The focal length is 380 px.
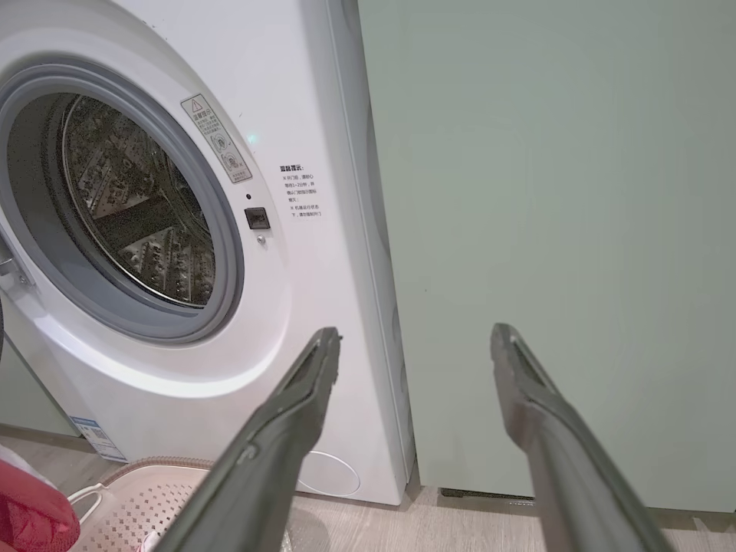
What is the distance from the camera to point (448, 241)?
339 mm

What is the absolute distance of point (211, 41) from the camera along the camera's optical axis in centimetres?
31.0

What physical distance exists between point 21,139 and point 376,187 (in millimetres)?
435

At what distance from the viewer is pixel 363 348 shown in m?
0.425

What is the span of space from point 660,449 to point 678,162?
0.333 meters

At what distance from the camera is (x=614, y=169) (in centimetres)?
27.1

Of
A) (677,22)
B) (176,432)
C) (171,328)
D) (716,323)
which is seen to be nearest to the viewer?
(677,22)

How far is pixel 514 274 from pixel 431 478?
341 mm

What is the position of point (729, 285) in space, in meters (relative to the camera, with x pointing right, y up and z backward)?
(0.313, -0.008, -0.285)

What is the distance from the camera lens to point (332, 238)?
365 millimetres

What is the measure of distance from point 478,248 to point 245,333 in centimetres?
31.7

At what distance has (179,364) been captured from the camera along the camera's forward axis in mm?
567

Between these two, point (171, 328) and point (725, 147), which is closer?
point (725, 147)

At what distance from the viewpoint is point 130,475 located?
0.575 meters

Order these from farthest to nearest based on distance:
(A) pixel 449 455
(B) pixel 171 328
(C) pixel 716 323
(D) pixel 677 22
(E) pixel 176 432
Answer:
(E) pixel 176 432 > (B) pixel 171 328 > (A) pixel 449 455 > (C) pixel 716 323 > (D) pixel 677 22

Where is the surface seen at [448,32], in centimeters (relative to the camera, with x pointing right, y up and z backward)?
(5.7, 17.4, -26.1)

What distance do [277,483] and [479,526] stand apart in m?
0.618

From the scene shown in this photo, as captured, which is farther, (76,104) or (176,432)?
(176,432)

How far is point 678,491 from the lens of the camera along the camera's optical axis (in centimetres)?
41.3

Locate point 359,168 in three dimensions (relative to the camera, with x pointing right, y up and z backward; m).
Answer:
(-0.007, 0.096, -0.339)

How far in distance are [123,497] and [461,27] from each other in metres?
0.727

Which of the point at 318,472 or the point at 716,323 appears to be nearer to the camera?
the point at 716,323

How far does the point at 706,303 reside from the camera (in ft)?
0.977
